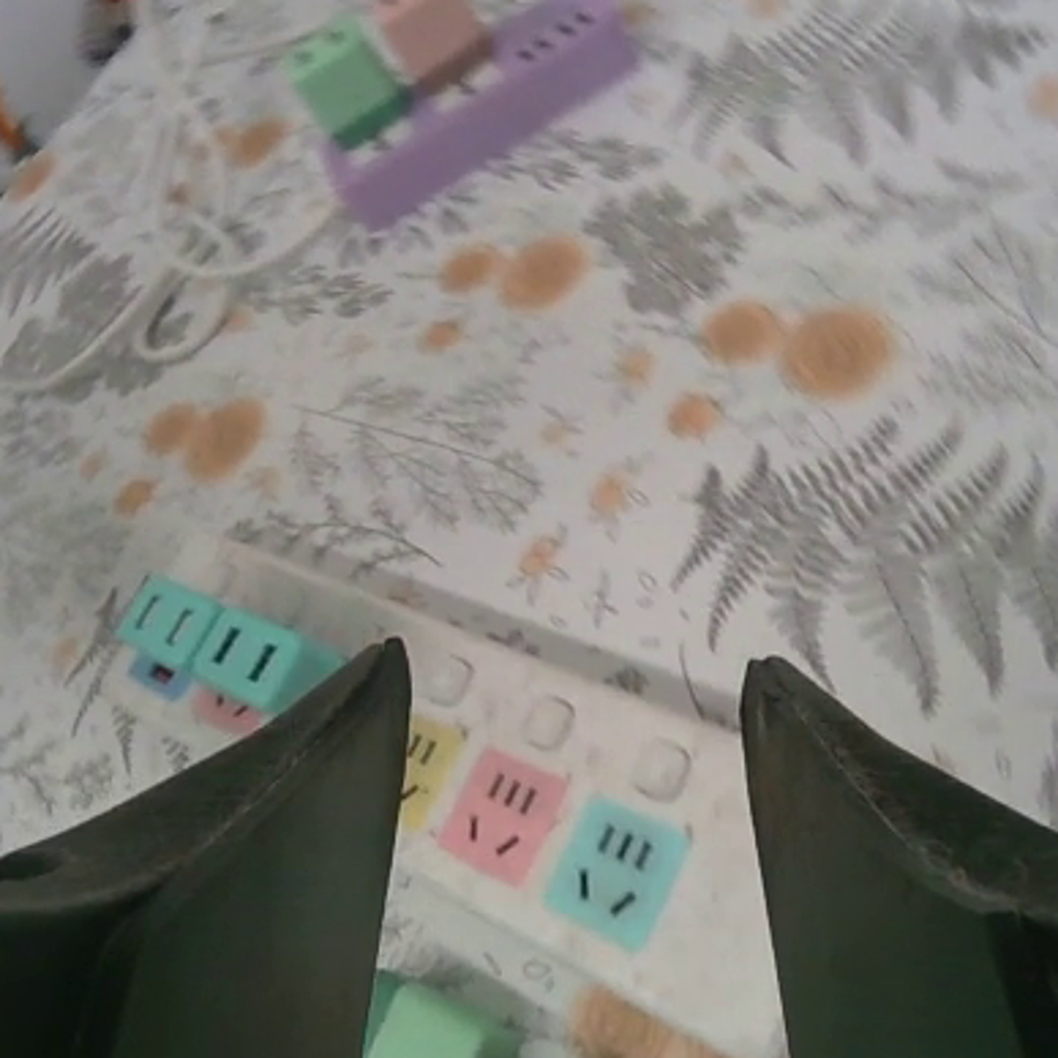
> Cropping away the half of the image with the green-block plug at 342,80, which half would be kept, right or left?
Right
> If an editor dragged the two together until they overlapped, respecting occlusion by depth, which of the green-block plug at 342,80 or the white power strip at 650,767 would get covered?
The green-block plug
> Making a two-panel strip of the white power strip at 650,767 and the pink plug at 432,20 arranged as they are in the photo, which panel goes on the right, the pink plug at 432,20 or the white power strip at 650,767?
The white power strip
> If a box is put right beside the white power strip at 650,767 on its right-hand side in the picture, is it horizontally closer to the pink plug at 432,20 than the white power strip at 650,767 is?
No
> If this image were projected onto a see-through screen, is the green-block plug at 342,80 on the right or left for viewers behind the screen?
Right
> Assuming they are the same real size, which would fill more of this camera's frame, the white power strip at 650,767 or the purple strip at 514,94?
The white power strip
